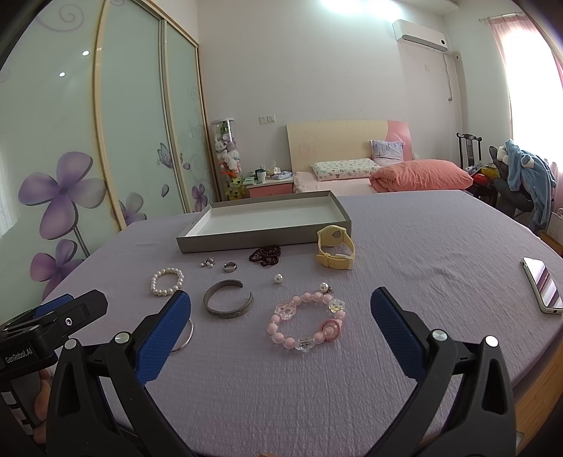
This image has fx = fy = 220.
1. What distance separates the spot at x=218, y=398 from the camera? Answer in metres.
0.14
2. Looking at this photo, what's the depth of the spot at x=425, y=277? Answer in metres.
0.24
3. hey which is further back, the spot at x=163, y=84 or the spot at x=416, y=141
spot at x=416, y=141
